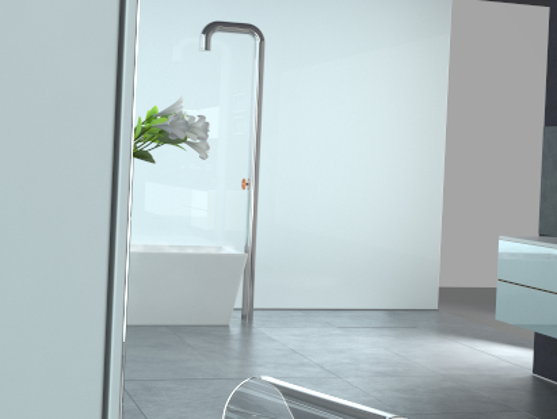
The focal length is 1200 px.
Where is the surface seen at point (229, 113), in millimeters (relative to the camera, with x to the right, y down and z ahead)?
(-487, -971, 12163)

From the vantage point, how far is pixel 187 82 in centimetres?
1203

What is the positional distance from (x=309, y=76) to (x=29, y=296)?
10911 mm

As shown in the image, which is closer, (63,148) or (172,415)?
(63,148)

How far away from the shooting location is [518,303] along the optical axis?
298 inches

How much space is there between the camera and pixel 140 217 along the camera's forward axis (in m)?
12.0

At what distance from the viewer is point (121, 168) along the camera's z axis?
1.59 meters

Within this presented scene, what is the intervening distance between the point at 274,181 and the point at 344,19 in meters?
1.83

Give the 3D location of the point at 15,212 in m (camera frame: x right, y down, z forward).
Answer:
(-0.33, 0.00, 1.56)

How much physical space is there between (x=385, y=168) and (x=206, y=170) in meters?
1.91

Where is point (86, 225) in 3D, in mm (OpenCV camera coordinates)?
(-248, 21, 1581)

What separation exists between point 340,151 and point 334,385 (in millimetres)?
4656

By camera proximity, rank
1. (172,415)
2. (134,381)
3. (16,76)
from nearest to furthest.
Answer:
(16,76), (172,415), (134,381)

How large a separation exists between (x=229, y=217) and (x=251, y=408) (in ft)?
29.1

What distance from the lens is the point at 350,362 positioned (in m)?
9.19

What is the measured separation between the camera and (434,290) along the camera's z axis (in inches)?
505

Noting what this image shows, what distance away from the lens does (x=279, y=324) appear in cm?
1122

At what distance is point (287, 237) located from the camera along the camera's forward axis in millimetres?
12379

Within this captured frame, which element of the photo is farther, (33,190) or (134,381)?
(134,381)

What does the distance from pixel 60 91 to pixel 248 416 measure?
6.35 feet

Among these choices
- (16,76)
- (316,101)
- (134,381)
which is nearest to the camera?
(16,76)

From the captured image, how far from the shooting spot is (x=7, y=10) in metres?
1.54

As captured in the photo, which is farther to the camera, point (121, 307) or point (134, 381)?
point (134, 381)
